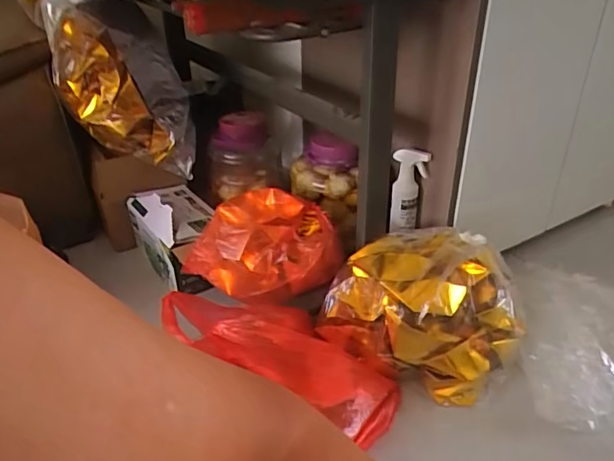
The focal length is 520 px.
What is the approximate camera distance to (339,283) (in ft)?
3.249

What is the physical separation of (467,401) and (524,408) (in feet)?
0.312

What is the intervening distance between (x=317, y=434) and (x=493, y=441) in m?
0.732

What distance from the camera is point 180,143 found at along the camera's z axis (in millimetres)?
1226

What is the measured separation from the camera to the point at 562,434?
34.71 inches

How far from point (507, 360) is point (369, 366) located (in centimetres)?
26.0

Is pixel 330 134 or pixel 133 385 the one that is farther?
pixel 330 134

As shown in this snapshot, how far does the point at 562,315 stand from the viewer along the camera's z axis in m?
0.988

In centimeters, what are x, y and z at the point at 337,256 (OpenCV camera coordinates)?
(6.4, 5.5, 109.5)

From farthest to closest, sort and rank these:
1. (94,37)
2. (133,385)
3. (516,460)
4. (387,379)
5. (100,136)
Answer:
(100,136) → (94,37) → (387,379) → (516,460) → (133,385)

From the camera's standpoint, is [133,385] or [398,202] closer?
[133,385]

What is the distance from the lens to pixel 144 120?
46.93 inches

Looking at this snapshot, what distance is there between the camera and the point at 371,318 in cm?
96.9

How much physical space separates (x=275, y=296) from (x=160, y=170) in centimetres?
45.6

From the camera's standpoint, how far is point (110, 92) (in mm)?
1129

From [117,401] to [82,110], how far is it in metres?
1.116

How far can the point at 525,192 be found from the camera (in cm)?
132.8

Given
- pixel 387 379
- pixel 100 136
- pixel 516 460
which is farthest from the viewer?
pixel 100 136

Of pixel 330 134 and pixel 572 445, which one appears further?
pixel 330 134

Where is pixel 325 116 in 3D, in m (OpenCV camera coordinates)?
(0.036, -0.227, 1.035)

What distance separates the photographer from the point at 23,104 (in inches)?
47.44

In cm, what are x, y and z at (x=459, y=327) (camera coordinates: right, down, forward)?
(27.8, 17.6, 94.8)

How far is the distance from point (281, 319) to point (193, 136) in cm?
54.0
